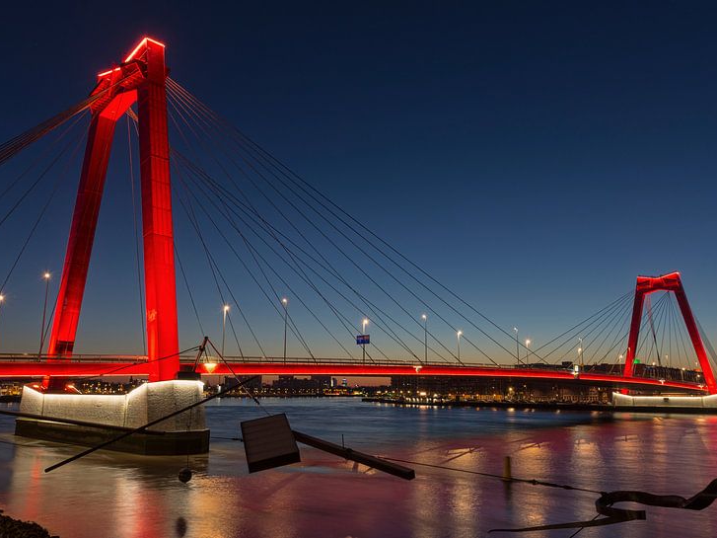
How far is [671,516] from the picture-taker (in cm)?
1746

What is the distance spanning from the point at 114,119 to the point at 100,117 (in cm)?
119

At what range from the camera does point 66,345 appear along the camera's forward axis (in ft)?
125

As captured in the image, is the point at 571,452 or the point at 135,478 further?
the point at 571,452

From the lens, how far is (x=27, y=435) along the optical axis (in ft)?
146

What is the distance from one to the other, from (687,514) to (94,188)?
1541 inches

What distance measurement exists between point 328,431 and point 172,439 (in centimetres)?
3862

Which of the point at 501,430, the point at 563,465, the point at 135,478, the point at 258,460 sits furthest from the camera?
the point at 501,430

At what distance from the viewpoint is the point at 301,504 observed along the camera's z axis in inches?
745

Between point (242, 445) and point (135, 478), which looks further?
point (242, 445)

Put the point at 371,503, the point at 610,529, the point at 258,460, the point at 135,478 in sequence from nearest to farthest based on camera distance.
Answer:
the point at 258,460, the point at 610,529, the point at 371,503, the point at 135,478

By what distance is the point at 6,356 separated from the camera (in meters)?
30.0

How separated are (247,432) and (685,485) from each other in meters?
24.2

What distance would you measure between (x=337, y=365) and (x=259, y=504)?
22852mm

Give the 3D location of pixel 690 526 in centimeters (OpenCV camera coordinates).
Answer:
(957, 741, 1636)

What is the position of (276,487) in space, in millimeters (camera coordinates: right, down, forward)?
(-3179, 8471, 22156)

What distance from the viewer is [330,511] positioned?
58.9ft

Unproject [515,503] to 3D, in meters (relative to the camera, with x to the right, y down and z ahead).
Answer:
(5.24, 7.84, 19.00)

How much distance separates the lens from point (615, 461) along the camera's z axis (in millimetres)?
33949

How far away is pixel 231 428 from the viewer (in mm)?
67264

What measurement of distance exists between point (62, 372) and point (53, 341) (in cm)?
858

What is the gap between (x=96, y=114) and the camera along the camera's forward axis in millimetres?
39817

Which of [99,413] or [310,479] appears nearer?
[310,479]
